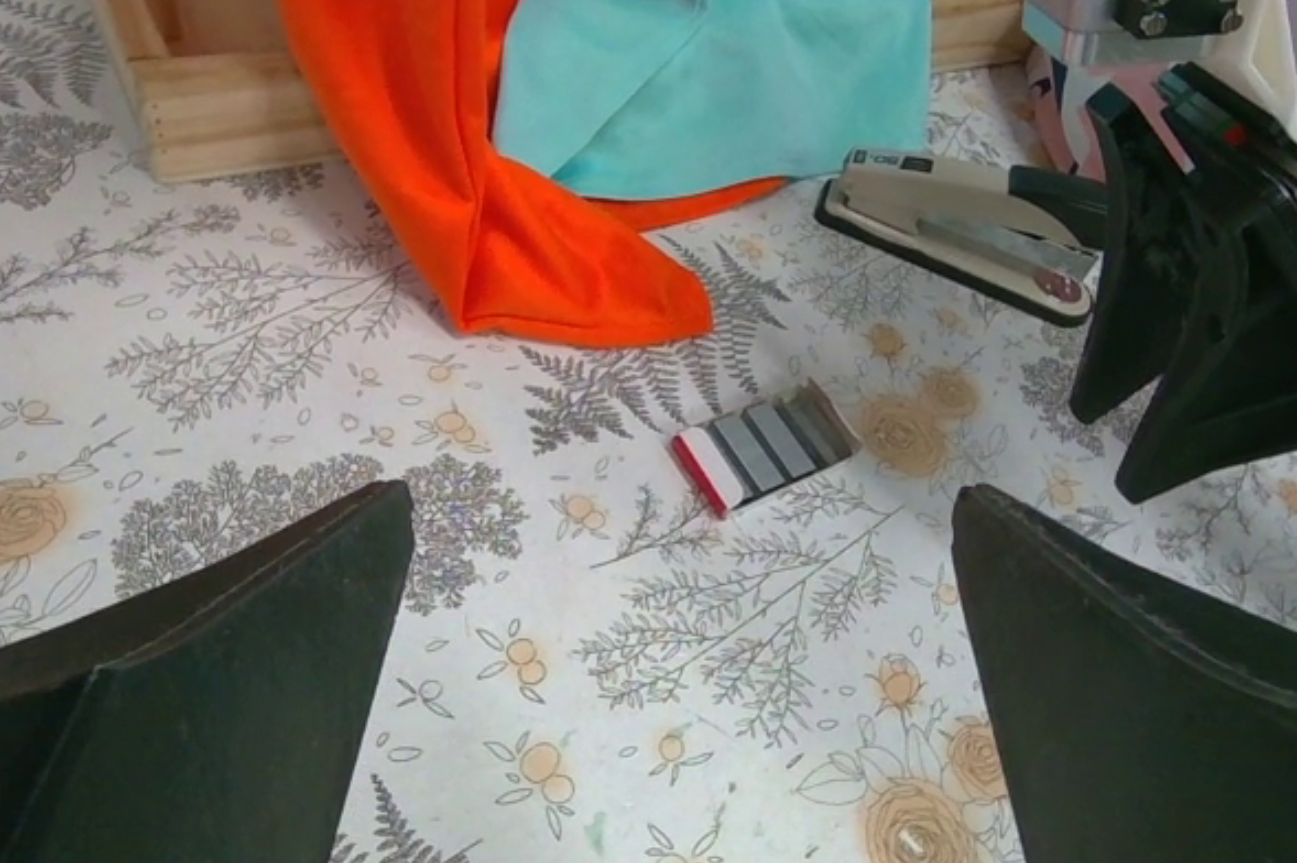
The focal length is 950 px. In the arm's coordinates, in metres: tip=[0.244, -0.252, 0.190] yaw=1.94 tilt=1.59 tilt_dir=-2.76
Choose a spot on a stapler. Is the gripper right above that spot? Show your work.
Stapler: at (1000, 230)
Where the gripper would land: (530, 835)
Offset right in the picture ≈ 0.202 m
Offset up in the picture ≈ 0.301 m
Picture right, in the arm's axes = (cos(yaw), sin(yaw)) = (cos(1.94), sin(1.94)) = (-0.361, 0.933)
Picture up, in the arm's axes = (-sin(yaw), cos(yaw)) = (-0.933, -0.361)
Move = offset right × picture right + offset up × picture up = 0.202 × (-0.361, 0.933) + 0.301 × (-0.933, -0.361) = (-0.354, 0.080) m
New position = tip + move = (0.244, -0.252) + (-0.354, 0.080) = (-0.110, -0.172) m
Length of the move = √((-0.354)² + 0.080²) = 0.363 m
Lined up (within 0.02 m)? 0.363 ≥ 0.02, so no
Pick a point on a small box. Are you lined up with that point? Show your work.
Small box: at (767, 445)
Where the gripper would land: (530, 835)
Offset right in the picture ≈ 0.077 m
Offset up in the picture ≈ 0.155 m
Picture right, in the arm's axes = (cos(yaw), sin(yaw)) = (cos(1.94), sin(1.94)) = (-0.361, 0.933)
Picture up, in the arm's axes = (-sin(yaw), cos(yaw)) = (-0.933, -0.361)
Move = offset right × picture right + offset up × picture up = 0.077 × (-0.361, 0.933) + 0.155 × (-0.933, -0.361) = (-0.172, 0.016) m
New position = tip + move = (0.244, -0.252) + (-0.172, 0.016) = (0.072, -0.236) m
Length of the move = √((-0.172)² + 0.016²) = 0.173 m
Lined up (within 0.02 m)? 0.173 ≥ 0.02, so no
